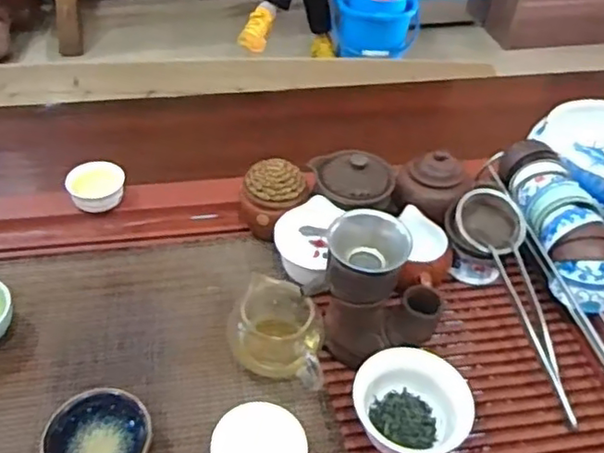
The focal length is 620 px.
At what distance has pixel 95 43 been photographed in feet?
8.580

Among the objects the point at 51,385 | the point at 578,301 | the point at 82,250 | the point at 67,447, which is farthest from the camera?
the point at 82,250

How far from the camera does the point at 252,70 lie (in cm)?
165.1

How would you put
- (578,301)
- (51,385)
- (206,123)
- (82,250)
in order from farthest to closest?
(206,123) → (82,250) → (578,301) → (51,385)

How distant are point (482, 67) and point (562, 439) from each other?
133.8cm

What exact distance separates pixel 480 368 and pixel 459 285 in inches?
3.72

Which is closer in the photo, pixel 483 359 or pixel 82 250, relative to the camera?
pixel 483 359

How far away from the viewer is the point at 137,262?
0.679 meters

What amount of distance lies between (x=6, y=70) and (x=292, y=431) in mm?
1371

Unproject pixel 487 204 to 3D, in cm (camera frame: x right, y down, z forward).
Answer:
(19.7, -2.4, 67.9)

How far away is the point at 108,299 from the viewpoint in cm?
63.7

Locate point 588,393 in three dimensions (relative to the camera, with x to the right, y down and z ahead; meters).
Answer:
(0.261, 0.152, 0.596)

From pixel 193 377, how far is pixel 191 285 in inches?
4.39

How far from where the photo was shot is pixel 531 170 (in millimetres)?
689

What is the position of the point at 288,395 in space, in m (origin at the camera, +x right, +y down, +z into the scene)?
(-0.015, 0.151, 0.570)

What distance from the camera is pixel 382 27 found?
2.271 m

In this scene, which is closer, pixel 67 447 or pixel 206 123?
pixel 67 447

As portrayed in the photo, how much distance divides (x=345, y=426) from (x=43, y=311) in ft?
1.039

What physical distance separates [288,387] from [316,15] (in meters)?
2.123

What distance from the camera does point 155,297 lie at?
0.646m

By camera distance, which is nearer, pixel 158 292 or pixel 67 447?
pixel 67 447

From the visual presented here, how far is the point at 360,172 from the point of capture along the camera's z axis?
2.174ft

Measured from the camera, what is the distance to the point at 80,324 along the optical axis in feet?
2.004
